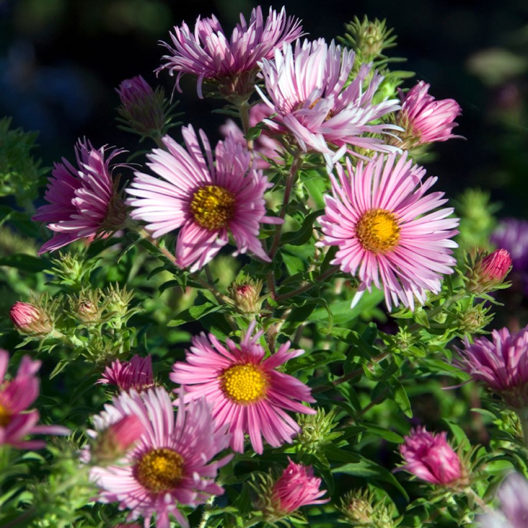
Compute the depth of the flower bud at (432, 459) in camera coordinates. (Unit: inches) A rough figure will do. 11 inches
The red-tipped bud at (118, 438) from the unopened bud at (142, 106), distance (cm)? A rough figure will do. 11 centimetres
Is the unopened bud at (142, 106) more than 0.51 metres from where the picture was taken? No
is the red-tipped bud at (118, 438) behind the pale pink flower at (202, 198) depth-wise No
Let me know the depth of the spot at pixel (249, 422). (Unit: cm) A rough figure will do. 28 centimetres
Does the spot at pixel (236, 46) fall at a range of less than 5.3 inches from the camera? No
